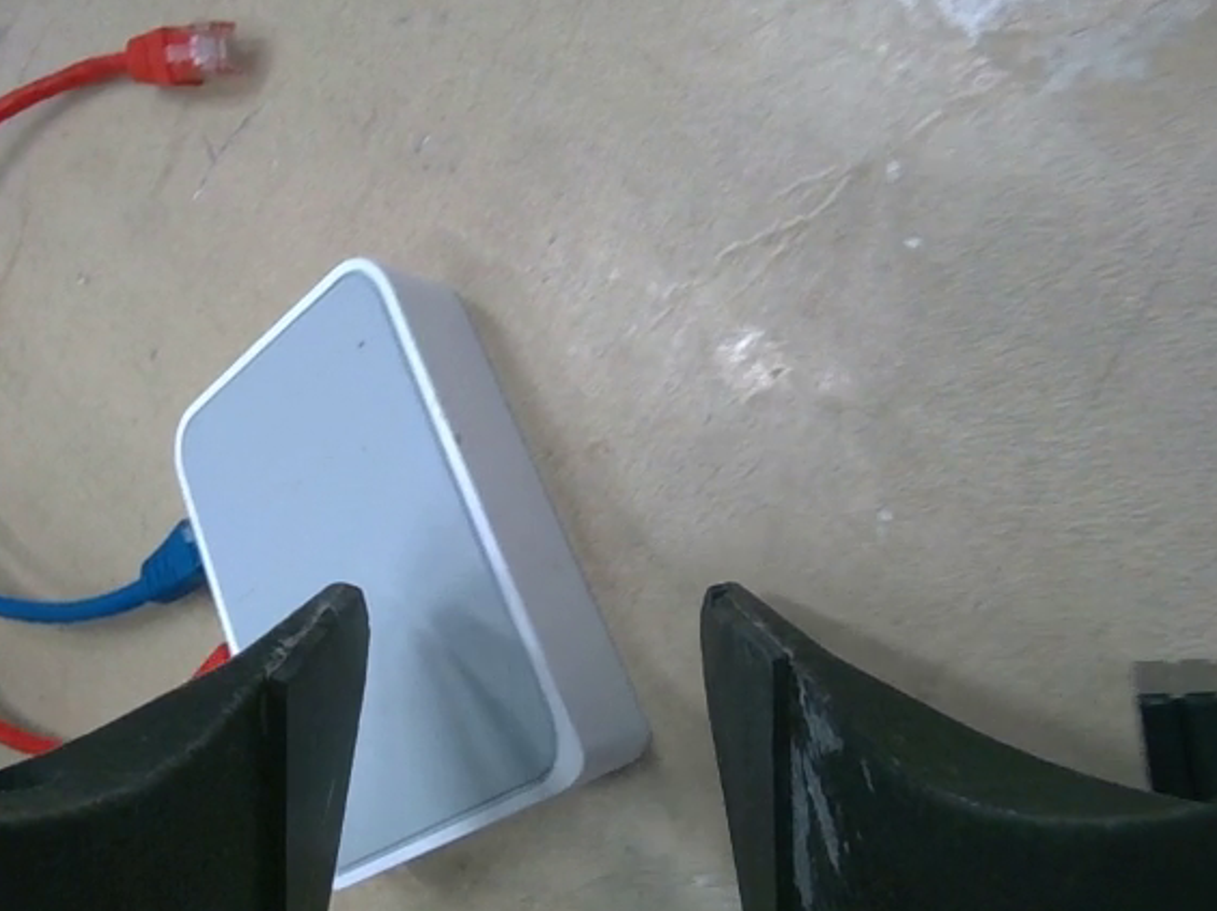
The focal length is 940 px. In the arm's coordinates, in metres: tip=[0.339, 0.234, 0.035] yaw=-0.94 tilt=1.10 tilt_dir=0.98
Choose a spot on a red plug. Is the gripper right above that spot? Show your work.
Red plug: pixel (175, 54)
Where the gripper would land: (532, 669)
Error right in the picture ≈ -0.101 m
Error up in the picture ≈ 0.146 m
Picture right, in the arm's axes = (cos(yaw), sin(yaw)) = (cos(-0.94), sin(-0.94)) = (0.590, -0.808)
Picture up, in the arm's axes = (-sin(yaw), cos(yaw)) = (0.808, 0.590)
Move = error right × picture right + error up × picture up = -0.101 × (0.590, -0.808) + 0.146 × (0.808, 0.590) = (0.058, 0.168) m
Target = tip + move = (0.339, 0.234) + (0.058, 0.168) = (0.397, 0.402) m
Distance to move = √(0.058² + 0.168²) = 0.178 m
Lined up (within 0.02 m)? 0.178 ≥ 0.02, so no
